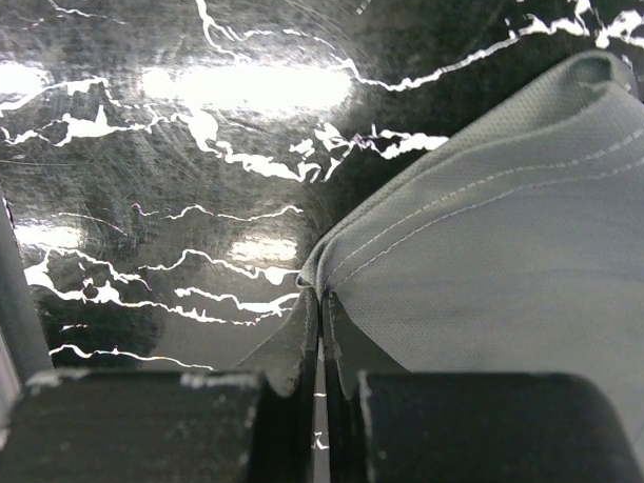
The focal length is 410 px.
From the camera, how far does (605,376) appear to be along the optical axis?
148 millimetres

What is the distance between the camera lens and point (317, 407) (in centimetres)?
8.8

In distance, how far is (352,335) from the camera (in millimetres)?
101

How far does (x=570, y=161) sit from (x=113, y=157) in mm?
144

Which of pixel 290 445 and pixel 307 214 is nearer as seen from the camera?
pixel 290 445

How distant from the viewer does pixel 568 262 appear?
132 millimetres

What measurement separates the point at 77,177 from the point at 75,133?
0.62 inches

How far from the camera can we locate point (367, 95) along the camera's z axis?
0.12m

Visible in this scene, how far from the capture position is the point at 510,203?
0.13 meters

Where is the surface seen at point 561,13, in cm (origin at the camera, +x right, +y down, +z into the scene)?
(6.4, -6.1, 11.0)

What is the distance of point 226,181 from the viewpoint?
0.457ft

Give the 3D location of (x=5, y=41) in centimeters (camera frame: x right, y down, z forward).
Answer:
(-9.9, -6.3, 12.9)

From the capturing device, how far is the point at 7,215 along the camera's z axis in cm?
15.8

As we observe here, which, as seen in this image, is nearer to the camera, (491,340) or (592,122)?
(592,122)

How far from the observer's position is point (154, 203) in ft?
0.48

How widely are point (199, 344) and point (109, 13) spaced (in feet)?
0.39

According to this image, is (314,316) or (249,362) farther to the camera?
(314,316)

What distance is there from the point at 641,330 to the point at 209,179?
0.16 m

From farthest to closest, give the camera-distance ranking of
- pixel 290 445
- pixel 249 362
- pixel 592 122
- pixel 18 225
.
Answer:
pixel 18 225, pixel 592 122, pixel 249 362, pixel 290 445

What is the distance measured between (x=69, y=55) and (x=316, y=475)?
0.14 m

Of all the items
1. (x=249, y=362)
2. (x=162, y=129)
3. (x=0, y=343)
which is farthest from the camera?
(x=0, y=343)

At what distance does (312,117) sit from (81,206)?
91mm

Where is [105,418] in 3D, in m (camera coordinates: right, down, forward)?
(-0.017, 0.014, 0.031)
